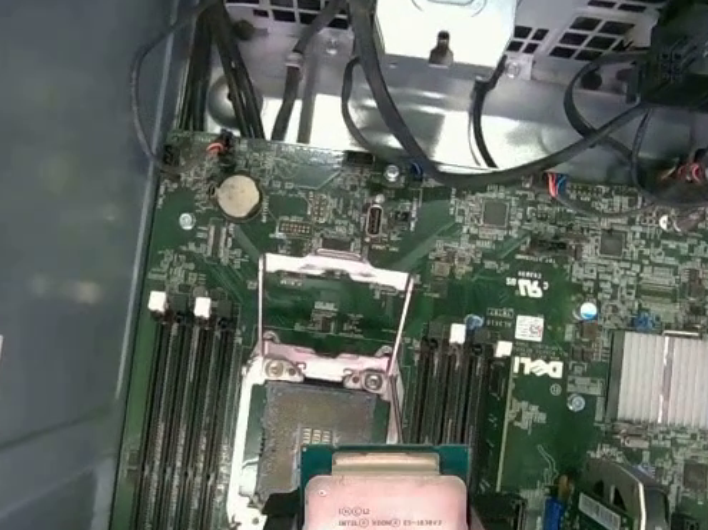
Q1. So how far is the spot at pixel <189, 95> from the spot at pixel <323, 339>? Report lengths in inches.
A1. The distance is about 5.6 in.

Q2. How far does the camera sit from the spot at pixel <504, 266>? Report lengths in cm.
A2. Its depth is about 27.4 cm.

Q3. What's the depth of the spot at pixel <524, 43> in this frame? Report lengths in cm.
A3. Approximately 28.2 cm.

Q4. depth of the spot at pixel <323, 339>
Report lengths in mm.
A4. Somewhere near 269 mm.

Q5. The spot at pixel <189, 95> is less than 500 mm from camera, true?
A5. yep

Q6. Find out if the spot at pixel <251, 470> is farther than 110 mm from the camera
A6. yep

